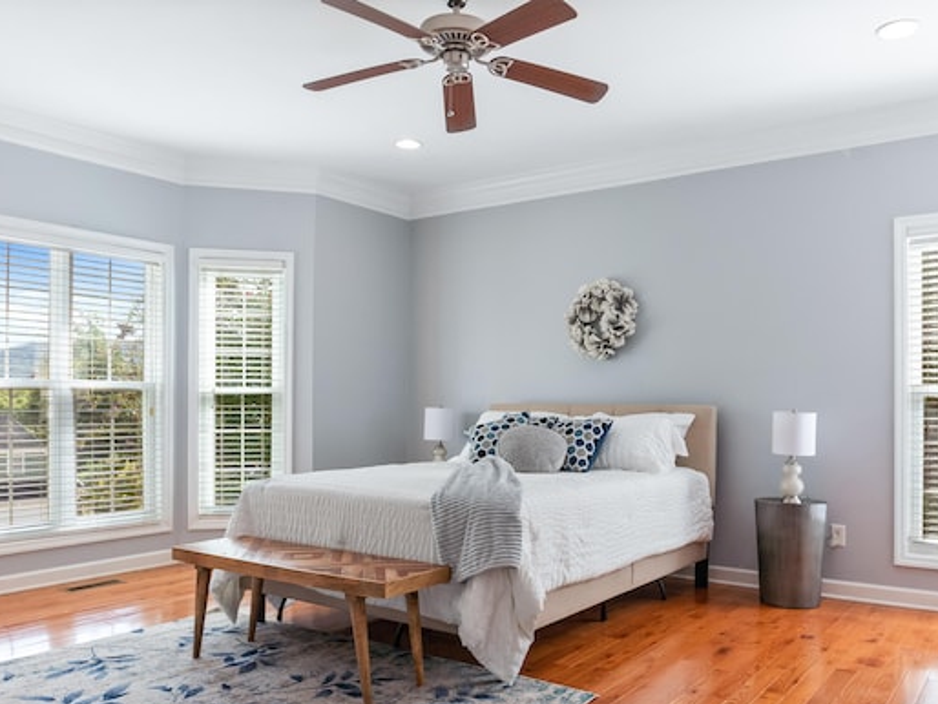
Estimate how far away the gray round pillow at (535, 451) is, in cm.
431.2
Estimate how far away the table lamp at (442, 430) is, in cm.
564.1
